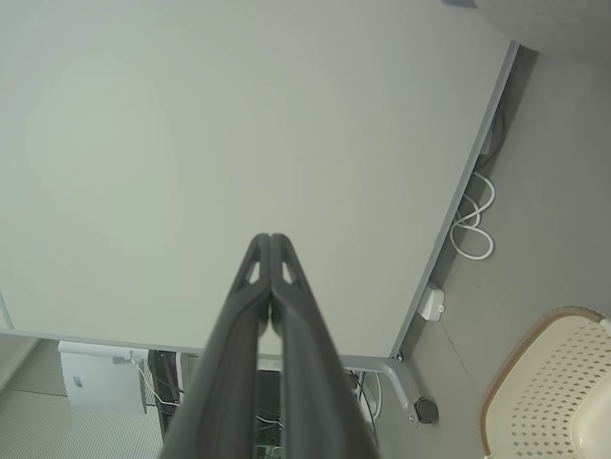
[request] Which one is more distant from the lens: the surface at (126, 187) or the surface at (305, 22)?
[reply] surface at (126, 187)
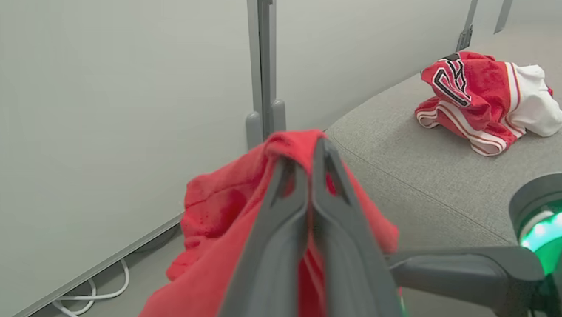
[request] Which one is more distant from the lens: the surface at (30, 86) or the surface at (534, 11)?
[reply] surface at (534, 11)
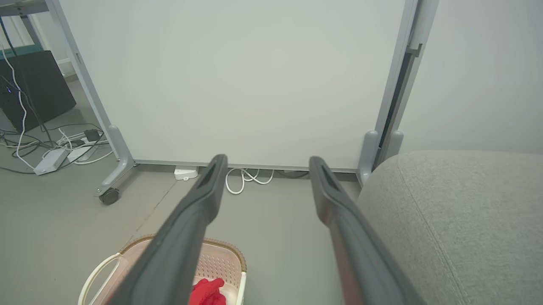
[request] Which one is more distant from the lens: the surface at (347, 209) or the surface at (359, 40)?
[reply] surface at (359, 40)
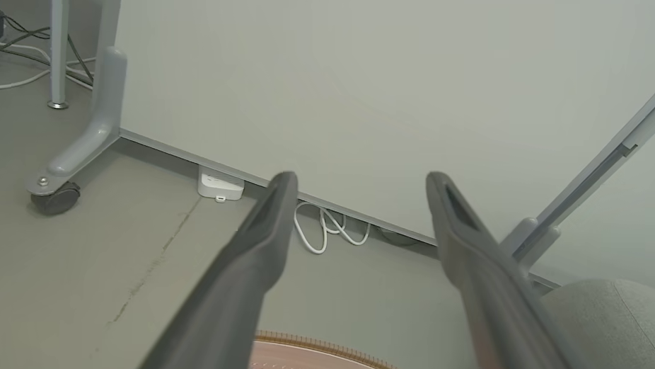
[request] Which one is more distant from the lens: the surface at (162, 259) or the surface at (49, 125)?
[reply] surface at (49, 125)
